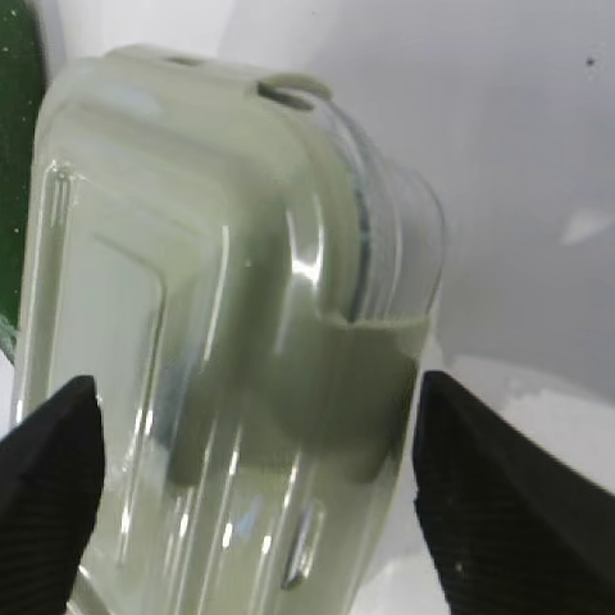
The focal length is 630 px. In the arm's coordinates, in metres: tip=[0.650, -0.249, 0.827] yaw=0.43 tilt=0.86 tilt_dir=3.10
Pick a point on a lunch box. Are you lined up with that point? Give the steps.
Lunch box: at (205, 320)
Where the gripper would land if it went straight down: (254, 416)
Offset right in the picture ~ 0.003 m
Offset up in the picture ~ 0.019 m
Picture right, in the arm's axes = (cos(yaw), sin(yaw)) = (cos(0.43), sin(0.43)) = (0.909, 0.417)
Picture up, in the arm's axes = (-sin(yaw), cos(yaw)) = (-0.417, 0.909)
Move = offset right * picture right + offset up * picture up = 0.003 * (0.909, 0.417) + 0.019 * (-0.417, 0.909) = (-0.005, 0.019) m
Goal = tip + move = (0.650, -0.249) + (-0.005, 0.019) = (0.645, -0.230) m
Length of the move = sqrt((-0.005)**2 + 0.019**2) = 0.01965 m
Lined up (within 0.02 m)? 0.01965 < 0.02, so yes
